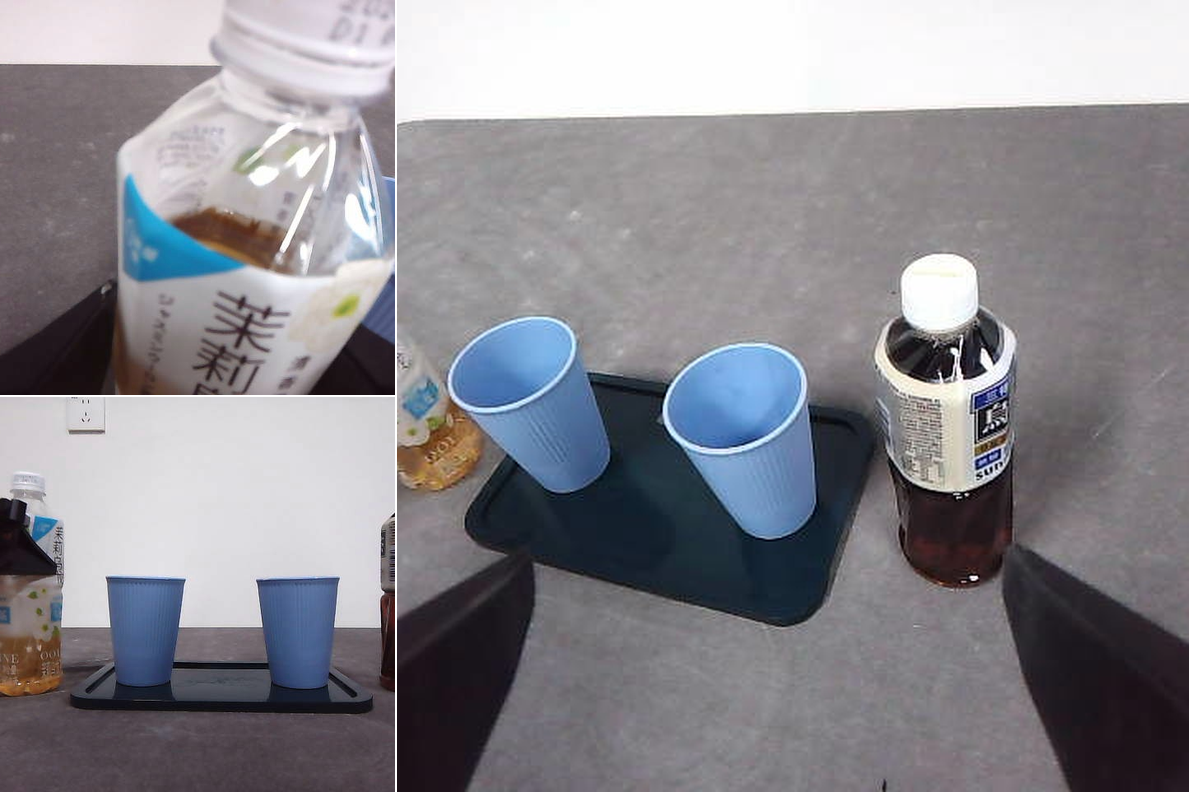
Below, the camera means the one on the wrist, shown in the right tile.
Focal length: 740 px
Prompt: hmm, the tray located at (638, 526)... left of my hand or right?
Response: left

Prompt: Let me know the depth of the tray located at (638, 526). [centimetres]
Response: 49.9

